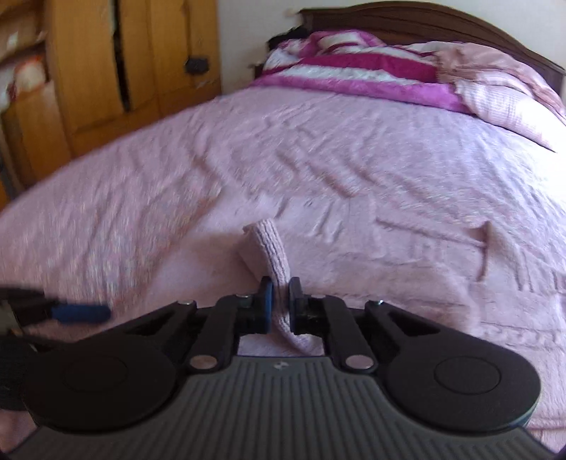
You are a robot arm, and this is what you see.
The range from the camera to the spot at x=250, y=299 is 9.7 cm.
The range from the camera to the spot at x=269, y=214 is 28.1 cm.
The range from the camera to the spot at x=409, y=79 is 113.4 cm.
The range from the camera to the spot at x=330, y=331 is 7.0 cm.
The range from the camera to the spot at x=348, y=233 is 25.6 cm.
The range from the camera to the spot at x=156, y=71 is 169.6 cm.
